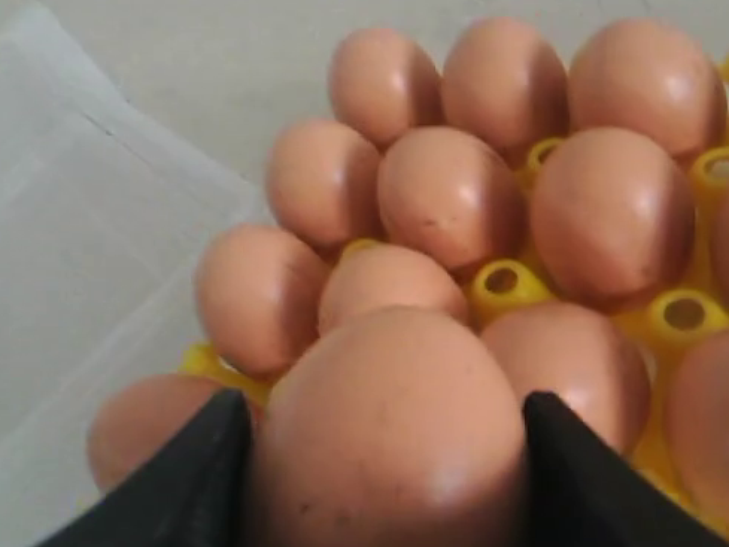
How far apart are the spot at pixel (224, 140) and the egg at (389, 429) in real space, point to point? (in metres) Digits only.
0.304
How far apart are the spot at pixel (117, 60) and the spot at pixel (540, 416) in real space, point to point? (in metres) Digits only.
0.434
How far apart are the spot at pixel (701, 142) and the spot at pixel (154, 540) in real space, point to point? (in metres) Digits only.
0.186
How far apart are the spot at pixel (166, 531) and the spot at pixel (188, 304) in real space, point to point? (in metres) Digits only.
0.176
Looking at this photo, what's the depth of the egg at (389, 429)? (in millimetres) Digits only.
92
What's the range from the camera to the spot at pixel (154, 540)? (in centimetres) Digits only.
7.7
